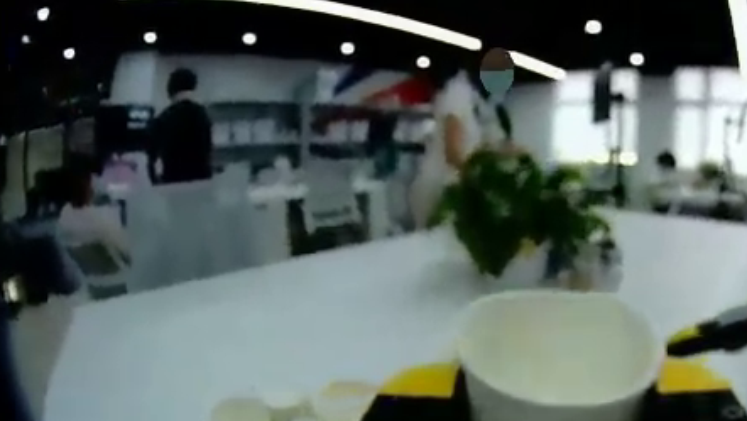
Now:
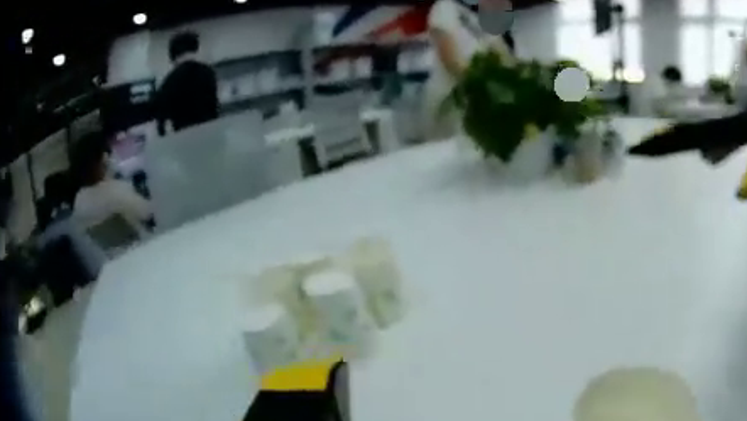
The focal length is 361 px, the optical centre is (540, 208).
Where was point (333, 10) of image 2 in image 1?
[336, 69]
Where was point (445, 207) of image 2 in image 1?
[432, 322]
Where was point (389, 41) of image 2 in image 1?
[387, 108]
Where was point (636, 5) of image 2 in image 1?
[633, 88]
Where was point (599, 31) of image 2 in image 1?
[597, 117]
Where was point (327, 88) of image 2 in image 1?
[322, 149]
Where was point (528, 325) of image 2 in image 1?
out of view
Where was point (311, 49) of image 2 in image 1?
[311, 106]
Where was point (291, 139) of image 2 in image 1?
[280, 198]
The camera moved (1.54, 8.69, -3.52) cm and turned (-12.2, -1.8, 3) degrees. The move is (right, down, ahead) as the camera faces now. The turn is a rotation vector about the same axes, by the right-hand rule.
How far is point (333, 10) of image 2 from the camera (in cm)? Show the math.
Match in image 1: (336, 69)
Lens distortion: too large to triangulate
Depth ≈ 417.6 cm
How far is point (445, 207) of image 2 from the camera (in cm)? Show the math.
Match in image 1: (432, 322)
Lens distortion: too large to triangulate
Depth ≈ 70.4 cm
